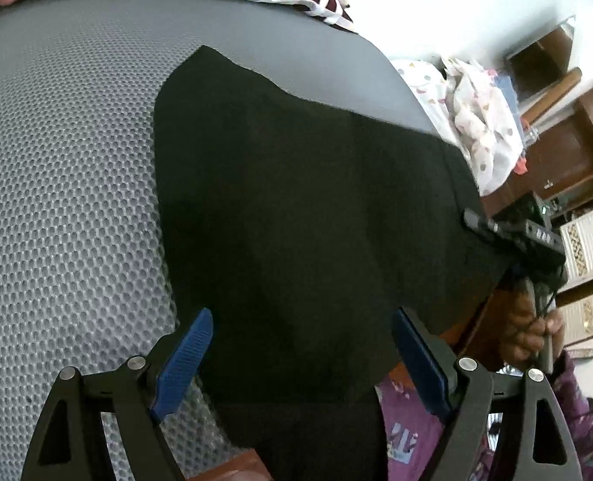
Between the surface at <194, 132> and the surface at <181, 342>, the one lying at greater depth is the surface at <194, 132>.
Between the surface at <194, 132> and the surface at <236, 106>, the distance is 4.1 centimeters.
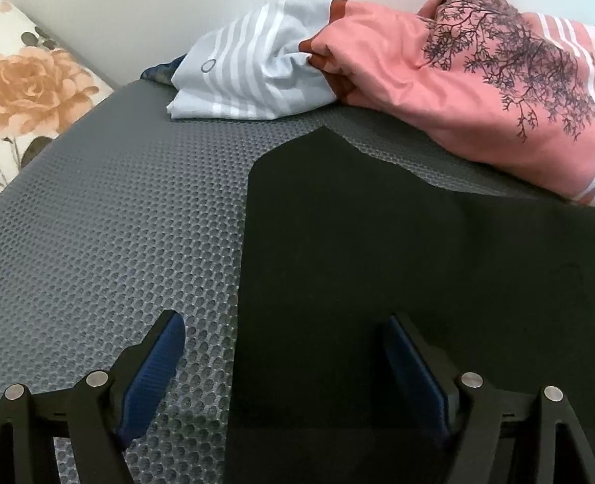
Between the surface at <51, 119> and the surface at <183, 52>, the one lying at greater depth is the surface at <183, 52>.
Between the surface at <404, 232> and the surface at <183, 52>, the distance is 38.8 centimeters.
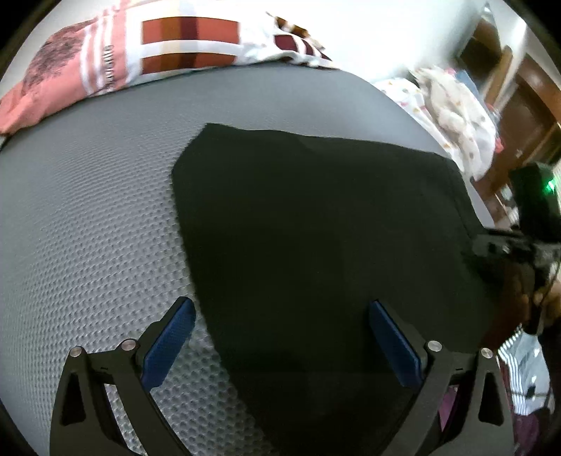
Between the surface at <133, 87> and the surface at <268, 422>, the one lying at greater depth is the surface at <133, 87>.
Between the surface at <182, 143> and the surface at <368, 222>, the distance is 17.7 centimeters.
